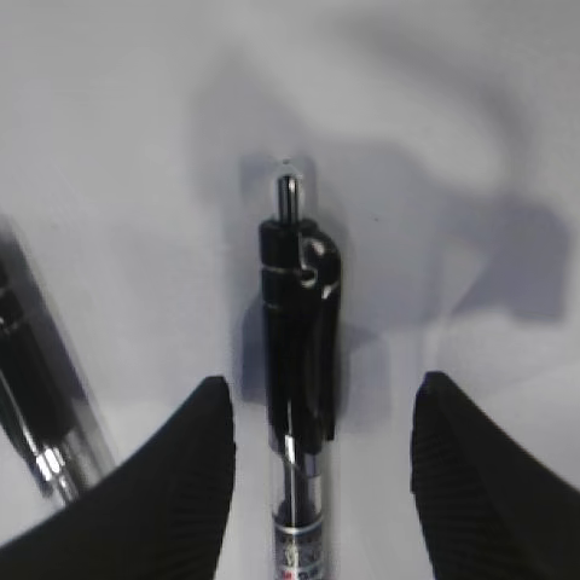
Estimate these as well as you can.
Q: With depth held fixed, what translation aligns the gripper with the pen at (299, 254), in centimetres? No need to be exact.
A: Left 0cm, up 3cm
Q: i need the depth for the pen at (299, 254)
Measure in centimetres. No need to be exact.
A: 11cm
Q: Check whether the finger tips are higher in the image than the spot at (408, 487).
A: Yes
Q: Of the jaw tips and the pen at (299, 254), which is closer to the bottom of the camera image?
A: The jaw tips
